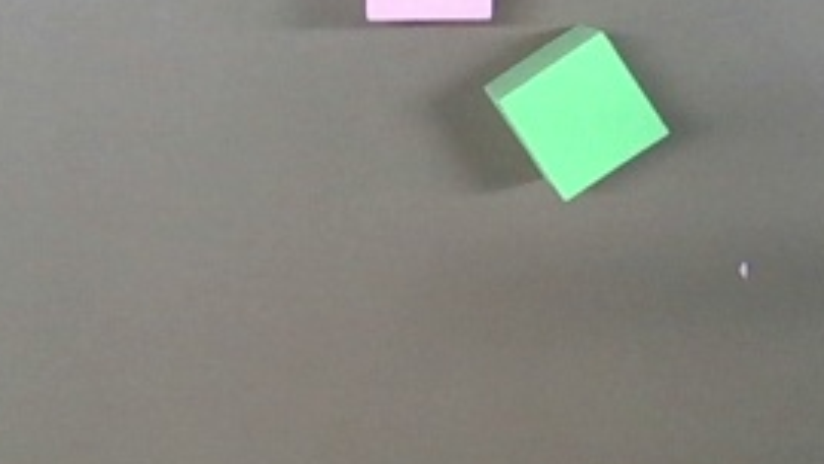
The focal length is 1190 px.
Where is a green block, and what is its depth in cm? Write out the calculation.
Position in the image: (572, 99)
Edge pixels: (522, 146), (631, 73)
Size in pixels = √((631 − 522)² + (146 − 73)²) = 131 px
Real size ≈ 6.3 cm
Depth = focal length × real size / size in pixels = 1190 × 6.3 / 131 = 57.2 cm
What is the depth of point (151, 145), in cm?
64.4
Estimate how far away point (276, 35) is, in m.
0.634
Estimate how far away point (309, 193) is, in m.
0.645
